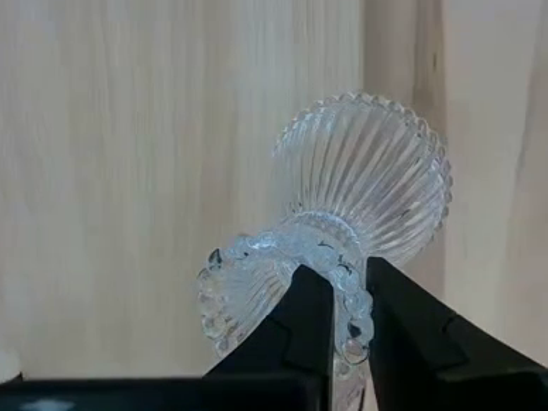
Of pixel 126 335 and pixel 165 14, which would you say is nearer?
pixel 165 14

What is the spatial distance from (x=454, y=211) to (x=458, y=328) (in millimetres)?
179

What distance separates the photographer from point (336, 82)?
0.635 ft

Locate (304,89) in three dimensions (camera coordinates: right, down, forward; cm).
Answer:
(1.3, -5.0, 19.8)

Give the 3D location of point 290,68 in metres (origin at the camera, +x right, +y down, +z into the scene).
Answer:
(0.007, -0.058, 0.197)

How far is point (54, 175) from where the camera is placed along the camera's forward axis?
9.49 inches

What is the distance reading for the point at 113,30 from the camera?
214 millimetres

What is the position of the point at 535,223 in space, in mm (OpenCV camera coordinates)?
(135, 9, 226)

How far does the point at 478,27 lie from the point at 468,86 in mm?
27

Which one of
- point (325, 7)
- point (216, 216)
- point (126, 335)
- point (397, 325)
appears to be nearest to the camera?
point (397, 325)

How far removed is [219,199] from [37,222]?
104mm

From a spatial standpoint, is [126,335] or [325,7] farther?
[126,335]

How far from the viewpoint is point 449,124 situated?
0.738ft

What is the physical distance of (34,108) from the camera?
23.4cm

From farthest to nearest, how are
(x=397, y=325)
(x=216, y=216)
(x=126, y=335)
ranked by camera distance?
(x=126, y=335)
(x=216, y=216)
(x=397, y=325)

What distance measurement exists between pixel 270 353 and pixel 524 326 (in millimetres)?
229

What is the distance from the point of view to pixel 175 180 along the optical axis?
224mm

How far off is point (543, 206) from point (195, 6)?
192mm

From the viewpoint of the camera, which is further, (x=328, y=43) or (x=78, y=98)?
(x=78, y=98)

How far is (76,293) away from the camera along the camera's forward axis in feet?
0.844

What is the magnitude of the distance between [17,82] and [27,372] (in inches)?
6.58

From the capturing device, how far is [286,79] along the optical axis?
19.8cm

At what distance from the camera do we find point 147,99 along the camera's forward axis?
21.8 cm
